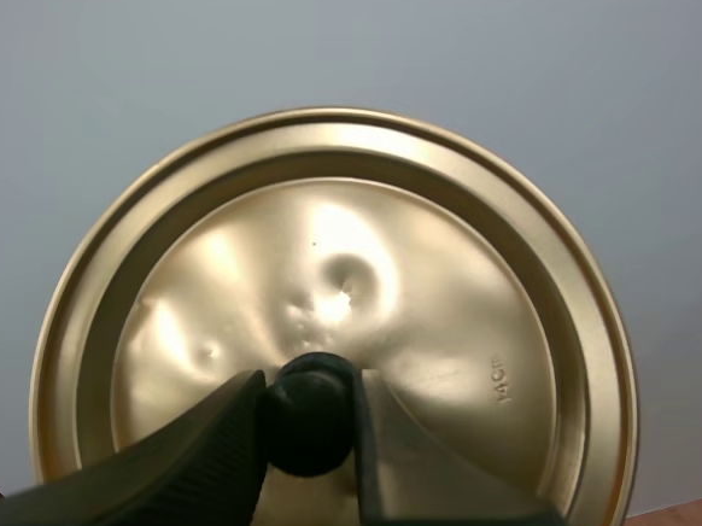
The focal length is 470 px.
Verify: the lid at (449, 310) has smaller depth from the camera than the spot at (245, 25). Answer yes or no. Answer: yes
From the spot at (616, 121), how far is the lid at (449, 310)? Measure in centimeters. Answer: 30.3 centimeters
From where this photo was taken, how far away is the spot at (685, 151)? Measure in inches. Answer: 14.6 inches
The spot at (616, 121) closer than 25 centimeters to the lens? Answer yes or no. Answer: no
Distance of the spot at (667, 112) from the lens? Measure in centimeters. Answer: 35.8 centimeters
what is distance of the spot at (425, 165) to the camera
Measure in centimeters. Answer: 14.7 centimeters
